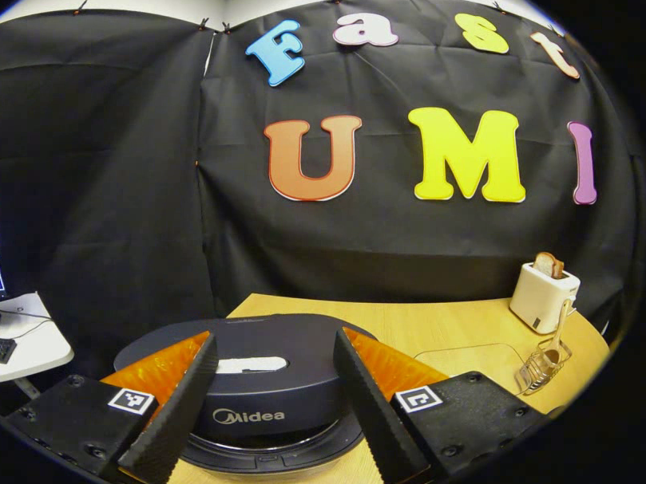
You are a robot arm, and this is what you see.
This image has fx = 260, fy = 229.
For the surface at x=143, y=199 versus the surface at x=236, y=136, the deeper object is the surface at x=236, y=136.
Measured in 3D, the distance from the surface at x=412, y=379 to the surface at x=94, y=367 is 40.8 inches.
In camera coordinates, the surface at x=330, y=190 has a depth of 27.7 inches.
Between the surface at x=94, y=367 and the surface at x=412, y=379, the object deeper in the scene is the surface at x=94, y=367.
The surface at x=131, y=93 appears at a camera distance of 20.7 inches.
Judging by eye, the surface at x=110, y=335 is 23.0 inches from the camera.
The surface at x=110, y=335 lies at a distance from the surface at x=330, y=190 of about 36.3 inches.
